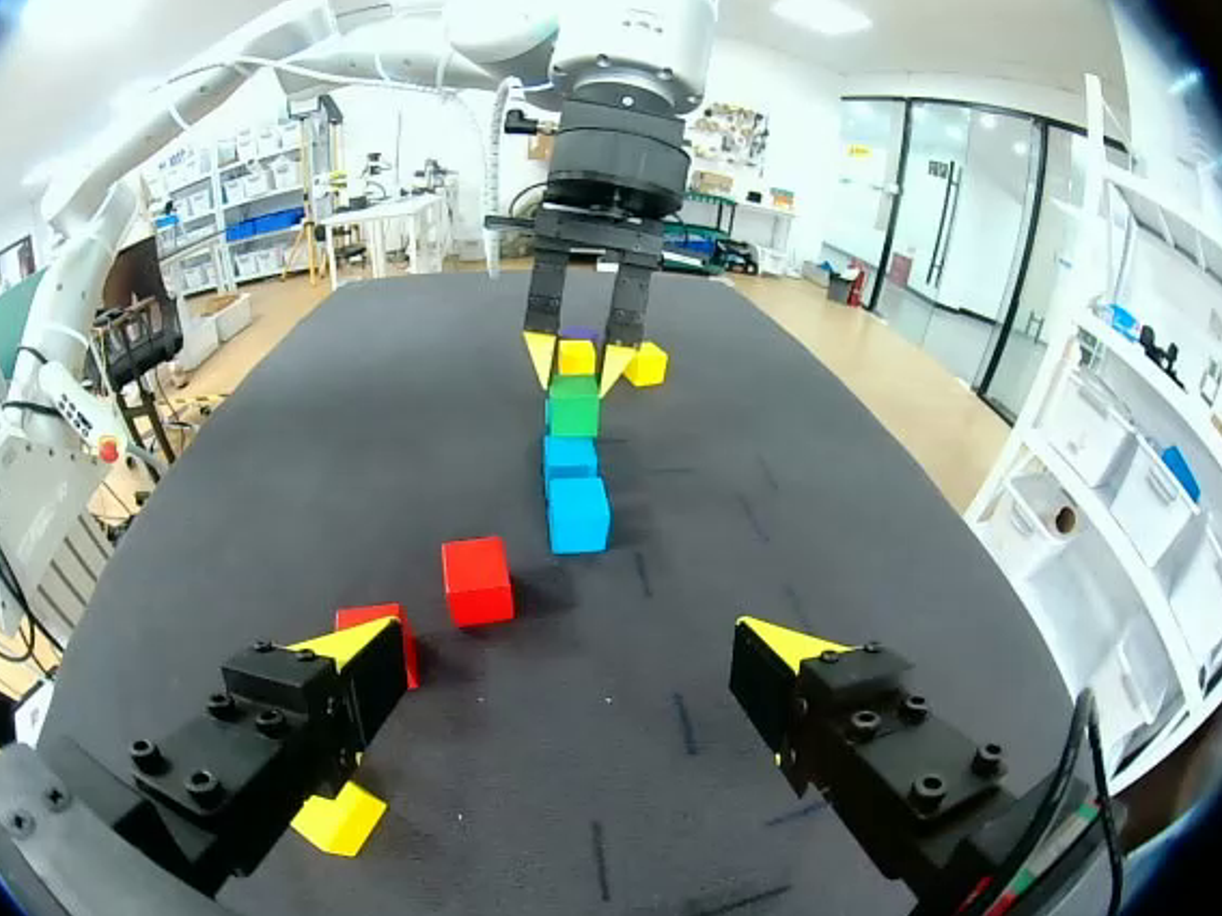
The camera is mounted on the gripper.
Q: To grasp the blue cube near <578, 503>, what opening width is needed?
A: about 3.2 cm
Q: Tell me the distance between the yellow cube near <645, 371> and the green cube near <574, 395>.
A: about 15.1 cm
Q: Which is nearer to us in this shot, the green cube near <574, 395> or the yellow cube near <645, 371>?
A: the green cube
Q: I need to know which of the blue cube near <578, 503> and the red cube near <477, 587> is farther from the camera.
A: the blue cube
